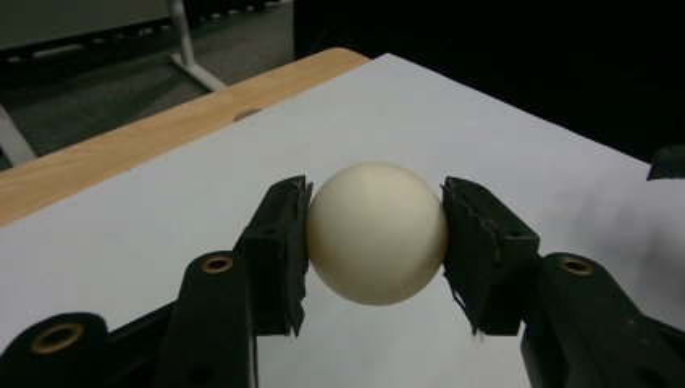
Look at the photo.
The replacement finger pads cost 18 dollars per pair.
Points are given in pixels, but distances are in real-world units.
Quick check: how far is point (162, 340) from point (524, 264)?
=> Roughly 7.3 cm.
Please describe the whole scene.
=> Two dark gripper fingers with brass-coloured rings at their joints pinch a pale round object between them. Below is a white sheet-like surface lying on a light wooden table. Behind the table there is a dark grey floor with pale metal legs on the left, and a black area on the right.
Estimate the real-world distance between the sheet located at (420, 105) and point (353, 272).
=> My estimate is 38.9 cm.
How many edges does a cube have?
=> A cube has twelve edges.
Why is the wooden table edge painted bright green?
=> It isn't green; the table edge is a light brown wood colour.
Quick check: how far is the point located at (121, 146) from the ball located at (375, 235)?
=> Approximately 37.4 cm.
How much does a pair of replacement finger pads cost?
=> 18 dollars
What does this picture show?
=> A black two-fingered gripper is holding a smooth off-white ball above a white surface on a wooden table.
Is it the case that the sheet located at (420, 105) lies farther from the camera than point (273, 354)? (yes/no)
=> yes
